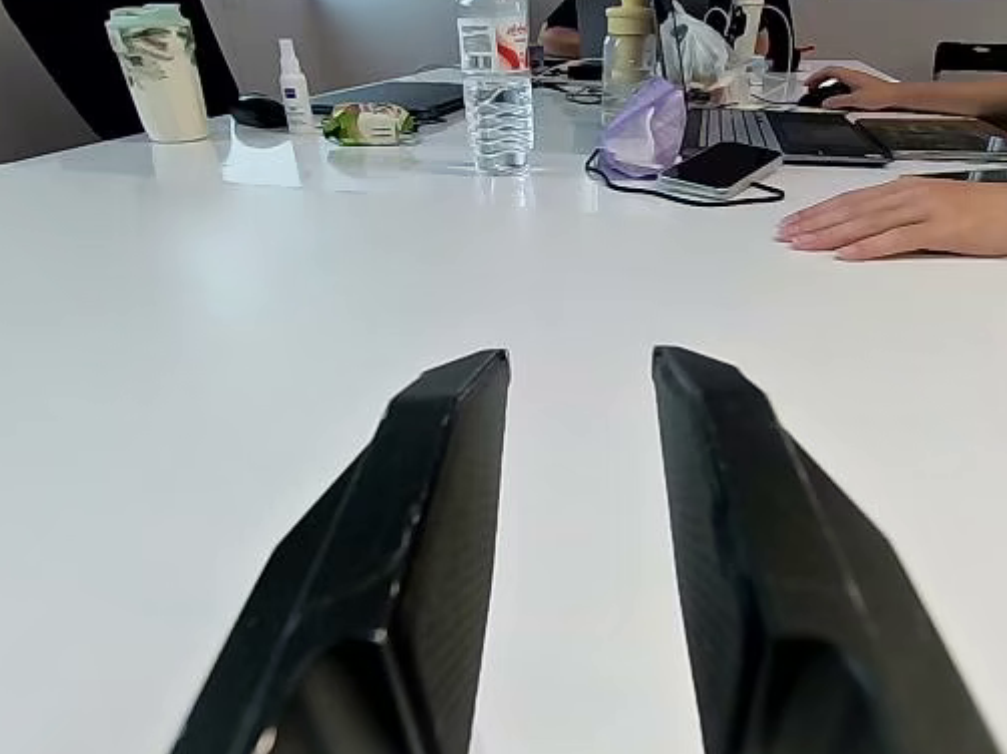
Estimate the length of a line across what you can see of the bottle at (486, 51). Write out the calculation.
True span: about 6.4 cm
Edge pixels: (459, 53), (527, 49)
Span in pixels = sqrt((527 - 459)^2 + (53 - 49)^2) = 68 px
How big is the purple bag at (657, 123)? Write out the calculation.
True span: about 10.2 cm
Edge pixels: (615, 173), (682, 95)
Span in pixels = sqrt((682 - 615)^2 + (173 - 95)^2) = 103 px
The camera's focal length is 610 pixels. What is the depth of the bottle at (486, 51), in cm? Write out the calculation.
Depth = focal length * true span / span in pixels = 610 * 6.4 / 68 = 57.4 cm
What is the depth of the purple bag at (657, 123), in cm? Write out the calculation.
Depth = focal length * true span / span in pixels = 610 * 10.2 / 103 = 60.4 cm
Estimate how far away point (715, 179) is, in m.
0.571
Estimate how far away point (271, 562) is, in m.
0.060
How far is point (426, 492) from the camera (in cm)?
6.3
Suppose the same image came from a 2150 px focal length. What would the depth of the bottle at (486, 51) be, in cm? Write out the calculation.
Depth = focal length * true span / span in pixels = 2150 * 6.4 / 68 = 202.4 cm
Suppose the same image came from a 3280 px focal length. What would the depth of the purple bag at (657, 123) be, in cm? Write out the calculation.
Depth = focal length * true span / span in pixels = 3280 * 10.2 / 103 = 324.8 cm
